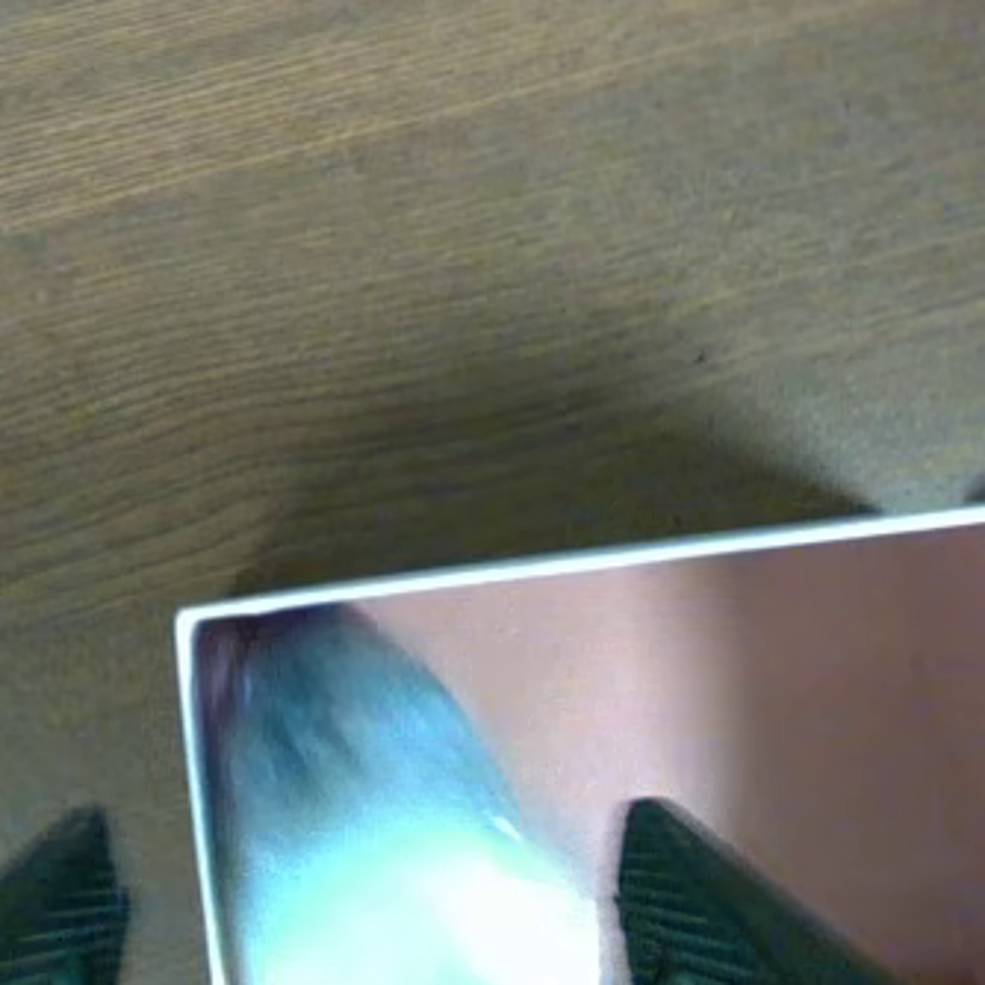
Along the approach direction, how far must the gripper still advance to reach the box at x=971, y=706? 13.2cm along the approach axis.
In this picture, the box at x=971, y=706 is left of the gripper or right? Right, that's it.
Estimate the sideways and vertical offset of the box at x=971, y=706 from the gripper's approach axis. The gripper should go 15.6cm to the right and 8.3cm down.
